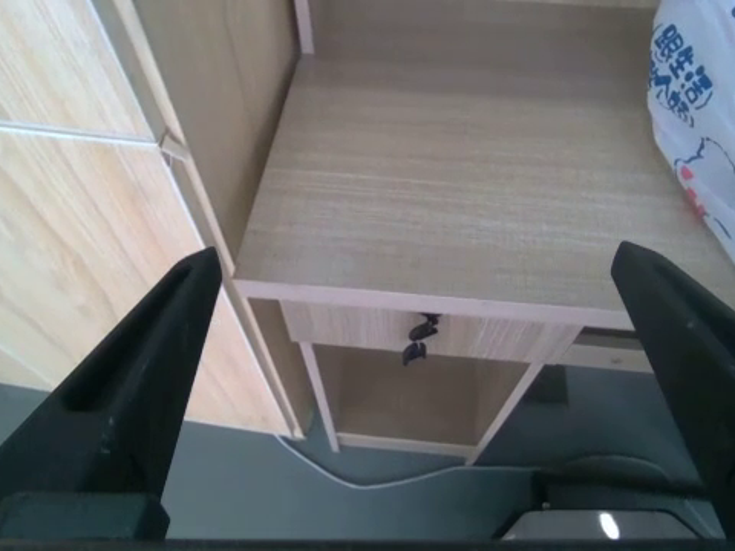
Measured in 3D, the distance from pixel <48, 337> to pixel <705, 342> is 77.4 centimetres.
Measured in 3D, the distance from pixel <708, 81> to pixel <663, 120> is 6.0 centimetres.
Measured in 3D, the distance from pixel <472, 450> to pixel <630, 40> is 68.5 centimetres.
